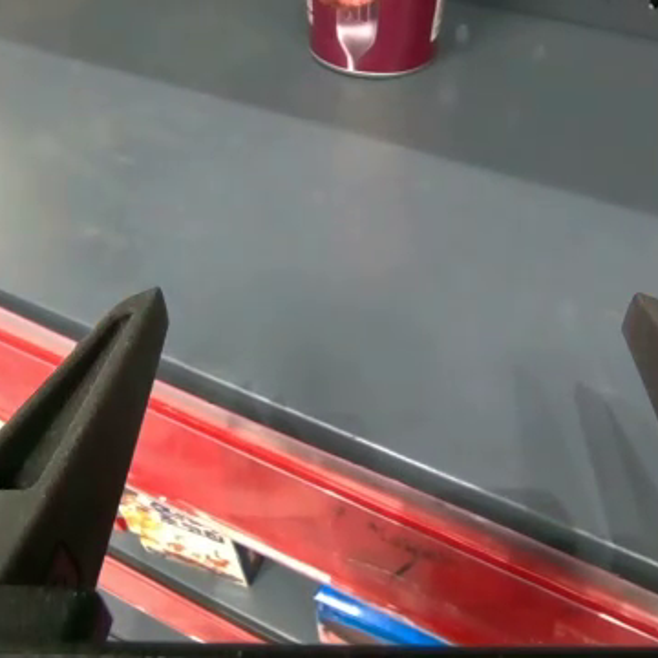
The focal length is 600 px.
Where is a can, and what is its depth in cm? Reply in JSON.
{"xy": [373, 35], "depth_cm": 26.9}
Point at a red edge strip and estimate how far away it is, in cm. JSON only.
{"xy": [483, 585], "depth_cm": 15.2}
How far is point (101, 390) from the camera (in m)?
0.091
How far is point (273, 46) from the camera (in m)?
0.291
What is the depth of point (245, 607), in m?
0.493
